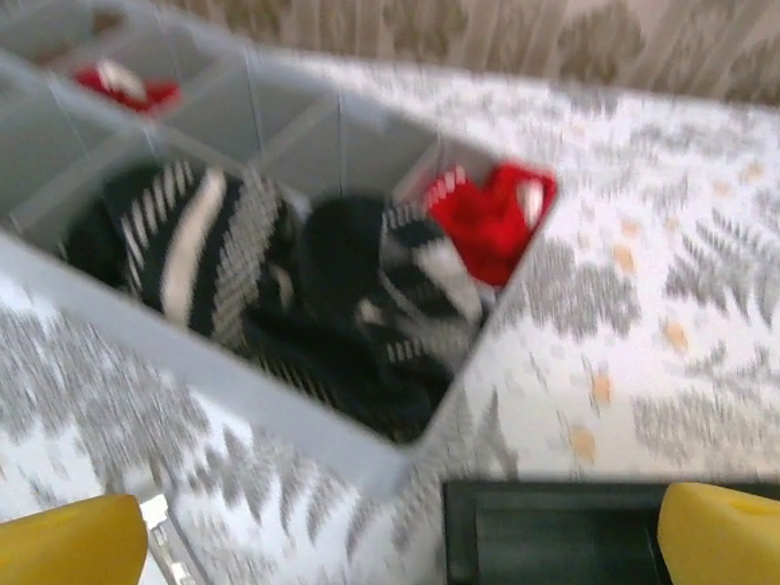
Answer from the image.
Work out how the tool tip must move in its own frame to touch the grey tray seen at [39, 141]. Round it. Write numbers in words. Left: seventeen centimetres, then up: four centimetres, then forward: twenty centimetres.
